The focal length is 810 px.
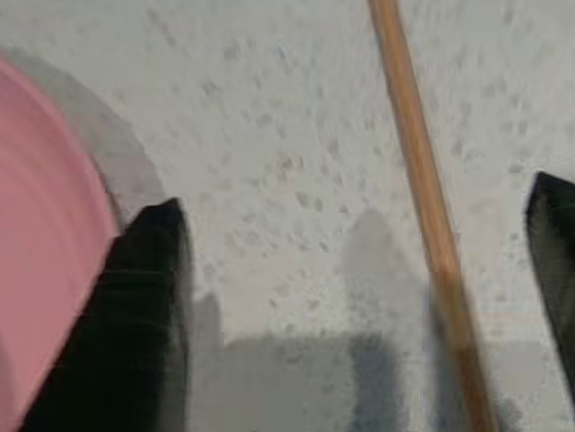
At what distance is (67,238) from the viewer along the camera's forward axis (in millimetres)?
211

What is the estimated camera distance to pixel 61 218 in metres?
0.213

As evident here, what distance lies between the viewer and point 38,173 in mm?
219

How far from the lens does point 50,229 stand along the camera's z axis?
214 millimetres
